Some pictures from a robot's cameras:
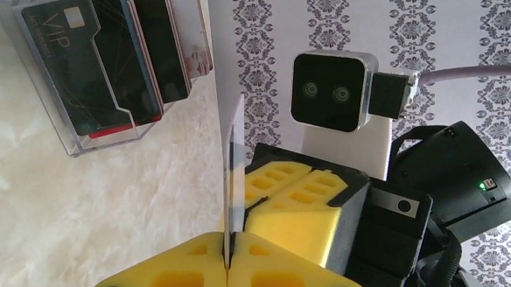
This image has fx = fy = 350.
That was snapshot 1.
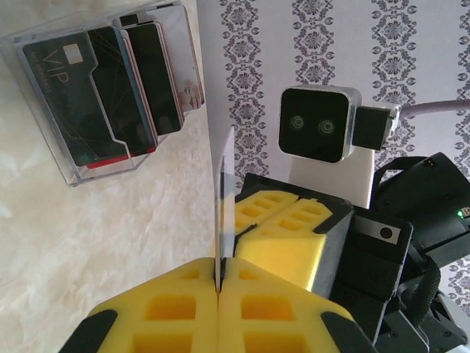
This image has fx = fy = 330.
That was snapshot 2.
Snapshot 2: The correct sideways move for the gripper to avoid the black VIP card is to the right.
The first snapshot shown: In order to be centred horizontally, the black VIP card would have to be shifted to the right.
